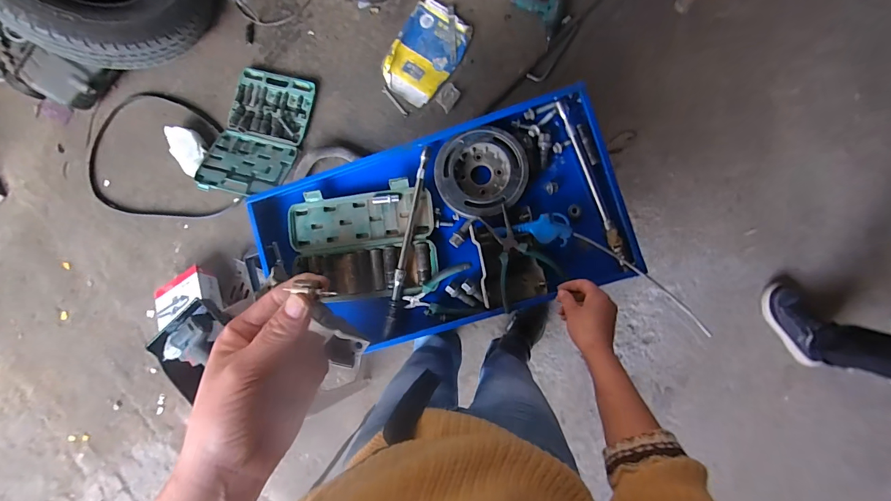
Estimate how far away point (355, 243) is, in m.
0.704
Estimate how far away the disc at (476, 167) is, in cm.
68.5
